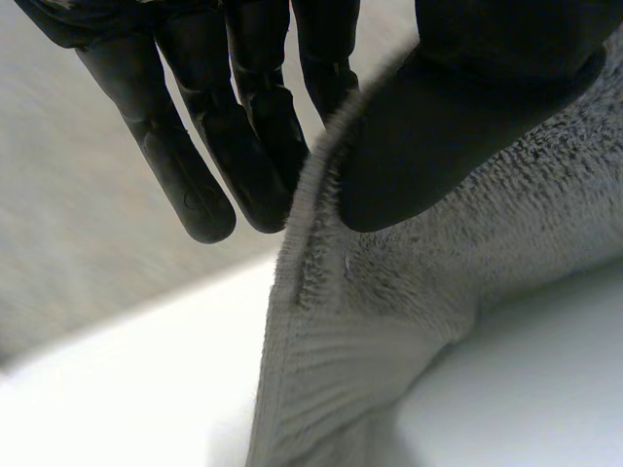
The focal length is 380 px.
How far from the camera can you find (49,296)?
21.55 inches

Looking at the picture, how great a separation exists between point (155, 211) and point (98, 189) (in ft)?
0.267

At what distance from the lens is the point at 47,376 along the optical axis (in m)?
0.446

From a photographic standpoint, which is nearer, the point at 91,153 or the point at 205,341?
the point at 205,341

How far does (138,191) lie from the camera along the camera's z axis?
1.825ft

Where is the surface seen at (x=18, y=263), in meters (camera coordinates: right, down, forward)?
(-0.413, 0.037, 0.531)

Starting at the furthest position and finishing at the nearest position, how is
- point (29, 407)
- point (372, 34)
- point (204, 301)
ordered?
point (372, 34) → point (204, 301) → point (29, 407)

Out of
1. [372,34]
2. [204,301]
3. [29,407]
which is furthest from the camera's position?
[372,34]

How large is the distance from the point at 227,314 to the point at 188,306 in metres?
0.113

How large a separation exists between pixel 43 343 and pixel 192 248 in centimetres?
25.3

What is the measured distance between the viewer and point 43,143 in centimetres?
51.7

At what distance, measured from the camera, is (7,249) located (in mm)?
525

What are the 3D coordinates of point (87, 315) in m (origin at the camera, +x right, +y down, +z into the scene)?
(-0.335, 0.118, 0.564)

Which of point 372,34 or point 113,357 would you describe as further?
point 372,34

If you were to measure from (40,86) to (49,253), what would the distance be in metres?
0.228

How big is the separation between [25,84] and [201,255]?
0.323 m

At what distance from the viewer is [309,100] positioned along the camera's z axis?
0.598 meters

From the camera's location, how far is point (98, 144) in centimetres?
53.4

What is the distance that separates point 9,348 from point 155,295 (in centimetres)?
21.0

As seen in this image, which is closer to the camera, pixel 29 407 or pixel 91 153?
pixel 29 407

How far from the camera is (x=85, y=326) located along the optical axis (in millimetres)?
565

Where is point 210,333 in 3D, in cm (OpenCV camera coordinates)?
(-10.5, 10.0, 39.3)

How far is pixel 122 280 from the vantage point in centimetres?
56.9
